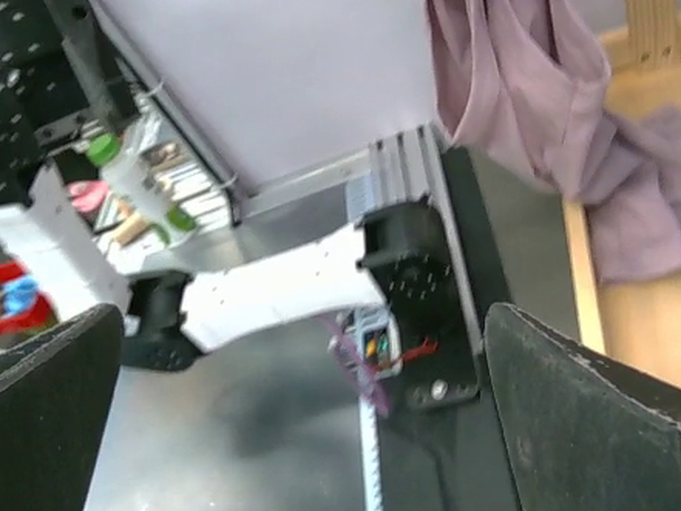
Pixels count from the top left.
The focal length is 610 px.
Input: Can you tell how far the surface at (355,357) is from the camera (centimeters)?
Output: Around 63.5 centimeters.
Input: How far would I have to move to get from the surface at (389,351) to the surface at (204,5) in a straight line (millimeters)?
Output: My estimate is 442 millimeters.
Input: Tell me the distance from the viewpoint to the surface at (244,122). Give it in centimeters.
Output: Roughly 80.6 centimeters from the viewpoint.
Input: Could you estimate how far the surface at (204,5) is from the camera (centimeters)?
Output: Approximately 68.1 centimeters.
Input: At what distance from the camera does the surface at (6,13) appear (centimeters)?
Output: It's 31.1 centimeters away.
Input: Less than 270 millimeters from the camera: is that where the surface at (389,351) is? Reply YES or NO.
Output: NO
